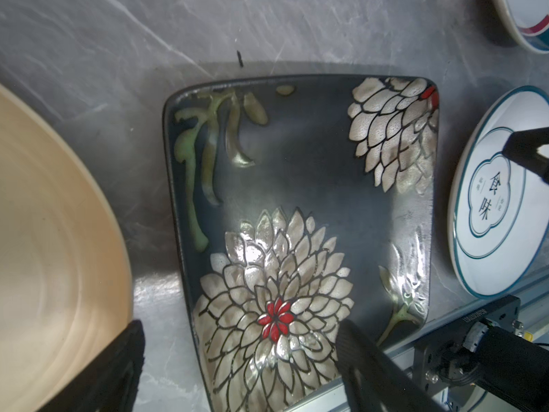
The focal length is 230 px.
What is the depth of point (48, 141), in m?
0.109
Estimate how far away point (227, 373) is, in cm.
14.7
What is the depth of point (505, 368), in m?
0.241
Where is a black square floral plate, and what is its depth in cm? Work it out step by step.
Position in the image: (302, 159)
Edges: (298, 76), (322, 384)
Span in pixels = √((322 − 298)² + (384 − 76)²) = 309 px
Actual span ≈ 20.4 cm
Distance from the camera = focal length × actual span / span in pixels = 230 × 20.4 / 309 = 15.2 cm
